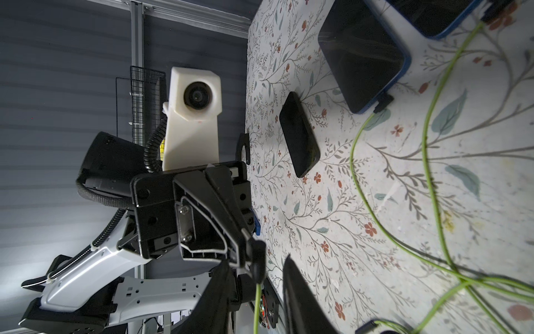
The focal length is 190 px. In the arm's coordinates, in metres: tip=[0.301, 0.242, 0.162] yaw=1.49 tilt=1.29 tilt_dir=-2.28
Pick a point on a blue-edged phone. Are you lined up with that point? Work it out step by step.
Blue-edged phone: at (364, 58)
Where the gripper would land if it went straight down: (444, 245)
Error right in the picture ≈ -0.049 m
Error up in the picture ≈ 0.177 m
Picture right, in the arm's axes = (cos(yaw), sin(yaw)) = (cos(1.49), sin(1.49)) = (0.081, 0.997)
Picture up, in the arm's axes = (-sin(yaw), cos(yaw)) = (-0.997, 0.081)
Move = error right × picture right + error up × picture up = -0.049 × (0.081, 0.997) + 0.177 × (-0.997, 0.081) = (-0.180, -0.035) m
New position = tip + move = (0.301, 0.242) + (-0.180, -0.035) = (0.121, 0.207) m
Length of the move = √((-0.180)² + (-0.035)²) = 0.183 m
Lined up (within 0.02 m)? 0.183 ≥ 0.02, so no
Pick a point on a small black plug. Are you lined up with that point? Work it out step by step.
Small black plug: at (254, 254)
Where the gripper would land if it went straight down: (444, 245)
Error right in the picture ≈ 0.003 m
Error up in the picture ≈ 0.008 m (measured parallel to the ground, though from here the point appears below the landing spot)
Picture right, in the arm's axes = (cos(yaw), sin(yaw)) = (cos(1.49), sin(1.49)) = (0.081, 0.997)
Picture up, in the arm's axes = (-sin(yaw), cos(yaw)) = (-0.997, 0.081)
Move = error right × picture right + error up × picture up = 0.003 × (0.081, 0.997) + 0.008 × (-0.997, 0.081) = (-0.008, 0.004) m
New position = tip + move = (0.301, 0.242) + (-0.008, 0.004) = (0.293, 0.246) m
Length of the move = √((-0.008)² + 0.004²) = 0.009 m
Lined up (within 0.02 m)? 0.009 < 0.02, so yes
